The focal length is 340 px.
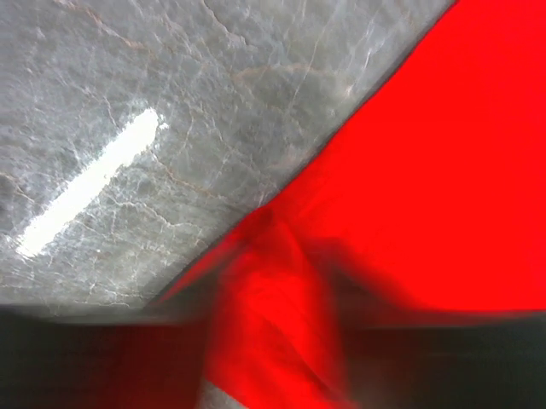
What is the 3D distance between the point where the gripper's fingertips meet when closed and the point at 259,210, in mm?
39

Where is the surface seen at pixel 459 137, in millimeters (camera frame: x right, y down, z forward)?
(110, -41, 200)

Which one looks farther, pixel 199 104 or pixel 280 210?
pixel 280 210

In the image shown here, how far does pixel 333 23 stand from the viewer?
0.555 ft

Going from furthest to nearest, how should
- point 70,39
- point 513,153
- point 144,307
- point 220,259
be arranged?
1. point 513,153
2. point 144,307
3. point 70,39
4. point 220,259

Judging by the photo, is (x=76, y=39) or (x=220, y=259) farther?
(x=76, y=39)

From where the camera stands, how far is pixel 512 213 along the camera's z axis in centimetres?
22.2

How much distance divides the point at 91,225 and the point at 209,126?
78mm

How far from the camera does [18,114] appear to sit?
0.489 ft

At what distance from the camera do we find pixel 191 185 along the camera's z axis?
6.84 inches

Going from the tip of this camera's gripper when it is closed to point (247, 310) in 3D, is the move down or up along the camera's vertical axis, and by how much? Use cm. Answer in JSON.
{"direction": "down", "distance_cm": 4.1}

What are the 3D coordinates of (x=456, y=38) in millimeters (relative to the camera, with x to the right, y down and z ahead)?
(100, -93, 184)

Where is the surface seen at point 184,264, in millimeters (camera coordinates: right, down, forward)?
(-51, 32, 184)

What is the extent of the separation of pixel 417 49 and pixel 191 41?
0.120 meters

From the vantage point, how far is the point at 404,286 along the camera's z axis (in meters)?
0.216

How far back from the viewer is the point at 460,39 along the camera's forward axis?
185 millimetres

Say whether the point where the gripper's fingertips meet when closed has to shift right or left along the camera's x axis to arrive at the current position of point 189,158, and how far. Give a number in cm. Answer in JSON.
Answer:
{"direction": "left", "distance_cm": 4.3}

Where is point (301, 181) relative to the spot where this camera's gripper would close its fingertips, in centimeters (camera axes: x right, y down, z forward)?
(1.5, -3.2, 3.7)

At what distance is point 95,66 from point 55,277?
0.352 ft

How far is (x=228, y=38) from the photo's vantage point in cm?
16.0

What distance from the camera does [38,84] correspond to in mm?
148

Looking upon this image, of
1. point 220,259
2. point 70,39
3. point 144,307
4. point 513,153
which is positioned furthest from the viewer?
point 513,153

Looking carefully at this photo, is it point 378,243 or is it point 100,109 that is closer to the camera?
point 100,109

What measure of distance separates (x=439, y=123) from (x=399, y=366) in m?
0.185

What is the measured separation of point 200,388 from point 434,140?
186 mm

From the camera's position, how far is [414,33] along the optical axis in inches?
7.07
